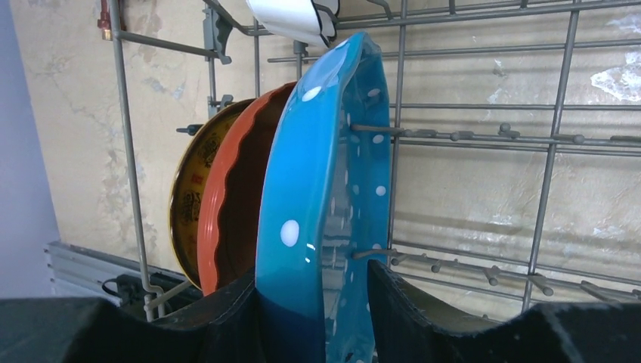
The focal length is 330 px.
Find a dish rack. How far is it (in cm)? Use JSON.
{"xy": [508, 141], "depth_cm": 26.5}
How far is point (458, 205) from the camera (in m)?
0.295
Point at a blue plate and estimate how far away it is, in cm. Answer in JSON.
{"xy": [326, 200], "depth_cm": 9.9}
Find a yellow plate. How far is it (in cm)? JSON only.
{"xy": [192, 173], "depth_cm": 20.0}
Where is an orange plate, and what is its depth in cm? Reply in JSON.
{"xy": [230, 209], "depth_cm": 15.3}
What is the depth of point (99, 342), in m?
0.034
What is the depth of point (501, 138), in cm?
26.5
